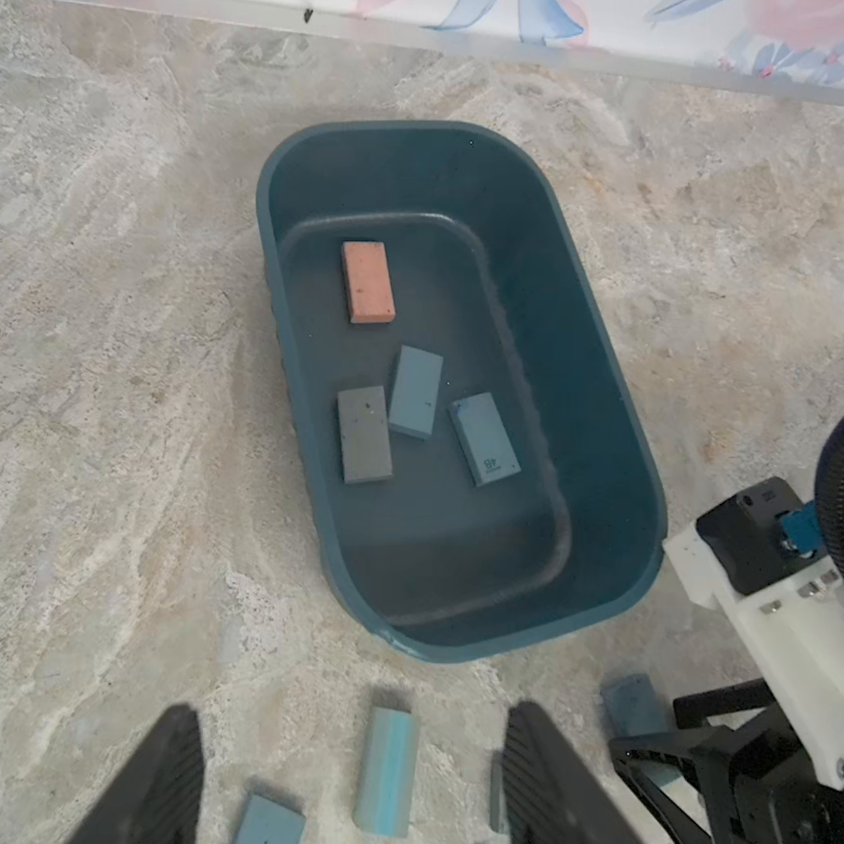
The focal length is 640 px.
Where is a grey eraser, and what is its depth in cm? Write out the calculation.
Pixel: (417, 368)
Edge pixels: (408, 434), (421, 349)
Size in pixels = √((421 − 408)² + (434 − 349)²) = 86 px
True size ≈ 4.5 cm
Depth = focal length × true size / size in pixels = 640 × 4.5 / 86 = 33.5 cm
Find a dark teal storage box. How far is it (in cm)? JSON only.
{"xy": [462, 571], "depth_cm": 32.3}
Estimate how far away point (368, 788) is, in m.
0.27
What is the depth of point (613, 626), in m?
0.34
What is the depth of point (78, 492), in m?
0.29
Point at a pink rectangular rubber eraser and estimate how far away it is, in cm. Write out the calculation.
Pixel: (367, 272)
Edge pixels: (364, 242), (373, 323)
Size in pixels = √((373 − 364)² + (323 − 242)²) = 81 px
True size ≈ 4.6 cm
Depth = focal length × true size / size in pixels = 640 × 4.6 / 81 = 36.3 cm
